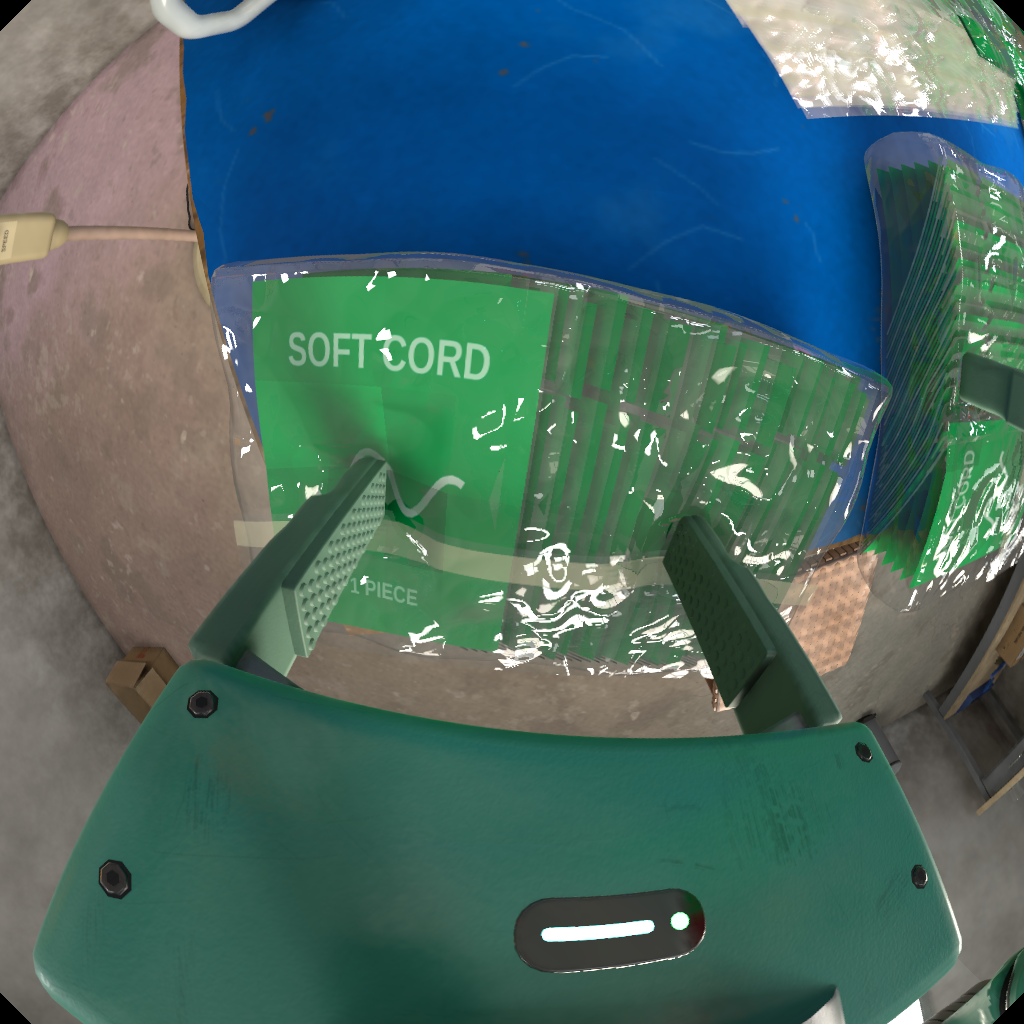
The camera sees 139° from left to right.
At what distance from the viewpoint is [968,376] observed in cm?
10.1

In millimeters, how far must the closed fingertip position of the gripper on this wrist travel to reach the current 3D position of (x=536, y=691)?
1315

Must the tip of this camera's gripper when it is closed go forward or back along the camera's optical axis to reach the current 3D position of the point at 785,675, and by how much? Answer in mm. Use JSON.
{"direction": "back", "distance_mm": 68}

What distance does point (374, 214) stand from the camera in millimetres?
135

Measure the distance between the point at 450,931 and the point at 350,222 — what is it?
0.659ft

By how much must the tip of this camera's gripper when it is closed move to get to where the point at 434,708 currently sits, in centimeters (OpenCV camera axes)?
(-28.4, 69.9, 123.4)

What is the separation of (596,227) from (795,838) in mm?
184

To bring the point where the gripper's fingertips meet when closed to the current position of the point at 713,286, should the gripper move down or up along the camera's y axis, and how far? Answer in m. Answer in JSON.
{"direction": "up", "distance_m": 0.095}

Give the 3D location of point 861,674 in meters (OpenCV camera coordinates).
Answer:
(1.577, 0.733, 1.351)

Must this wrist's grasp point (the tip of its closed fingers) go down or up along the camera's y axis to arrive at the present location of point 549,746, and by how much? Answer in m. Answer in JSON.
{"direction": "down", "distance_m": 0.026}

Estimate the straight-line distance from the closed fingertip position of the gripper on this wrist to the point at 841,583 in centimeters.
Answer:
73.8

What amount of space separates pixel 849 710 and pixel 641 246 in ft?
7.871

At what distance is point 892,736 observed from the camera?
1545 mm

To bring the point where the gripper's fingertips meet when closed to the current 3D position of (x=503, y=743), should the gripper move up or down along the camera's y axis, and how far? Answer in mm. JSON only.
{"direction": "down", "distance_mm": 26}

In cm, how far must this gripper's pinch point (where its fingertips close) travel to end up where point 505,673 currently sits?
124.0

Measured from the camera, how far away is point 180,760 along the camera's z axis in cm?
3.0

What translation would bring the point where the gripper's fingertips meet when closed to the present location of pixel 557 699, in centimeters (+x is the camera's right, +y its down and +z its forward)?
(14.7, 63.6, 119.0)

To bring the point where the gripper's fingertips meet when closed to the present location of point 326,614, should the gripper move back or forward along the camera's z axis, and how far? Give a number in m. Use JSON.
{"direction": "back", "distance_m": 0.049}

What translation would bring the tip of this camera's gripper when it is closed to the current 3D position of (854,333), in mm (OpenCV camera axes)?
(160, -88, 0)

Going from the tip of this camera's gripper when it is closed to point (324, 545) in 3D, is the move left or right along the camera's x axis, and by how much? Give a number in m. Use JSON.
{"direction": "left", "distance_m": 0.051}
